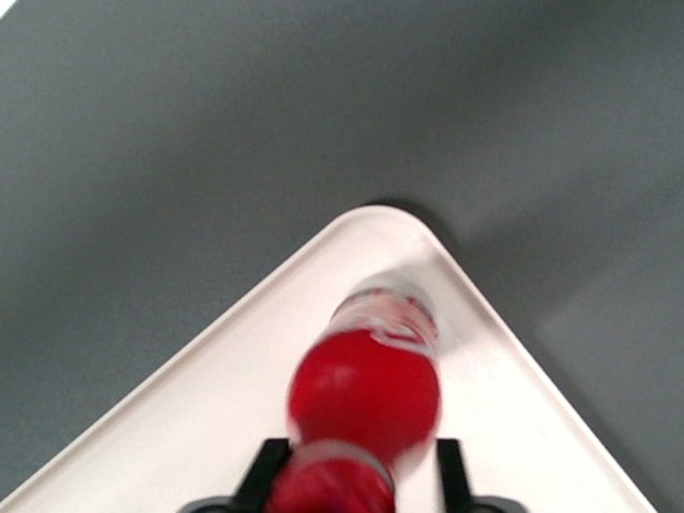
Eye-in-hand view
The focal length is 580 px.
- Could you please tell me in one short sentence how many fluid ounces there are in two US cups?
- There are 16 US fluid ounces in two US cups.
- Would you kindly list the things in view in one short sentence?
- A red bottle, a white tray, a dark grey surface and two black gripper fingers are in view.
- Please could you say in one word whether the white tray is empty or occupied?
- Occupied
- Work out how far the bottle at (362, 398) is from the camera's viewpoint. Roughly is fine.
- I'd estimate 6 in.
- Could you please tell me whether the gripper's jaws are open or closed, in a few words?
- Open, around the red object
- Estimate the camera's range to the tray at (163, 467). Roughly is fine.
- Estimated at 13 in.
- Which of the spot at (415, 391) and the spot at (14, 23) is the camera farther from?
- Looks like the spot at (14, 23).
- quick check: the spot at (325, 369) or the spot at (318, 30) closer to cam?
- The spot at (325, 369).
